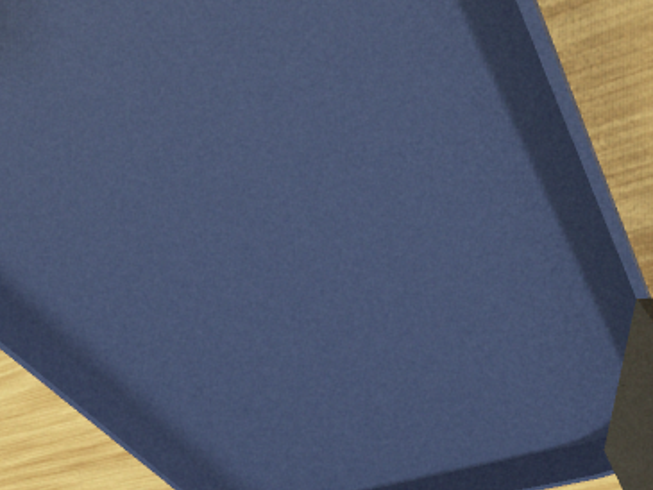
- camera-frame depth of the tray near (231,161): 25 cm
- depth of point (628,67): 22 cm
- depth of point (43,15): 22 cm
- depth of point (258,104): 23 cm
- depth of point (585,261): 27 cm
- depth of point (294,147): 24 cm
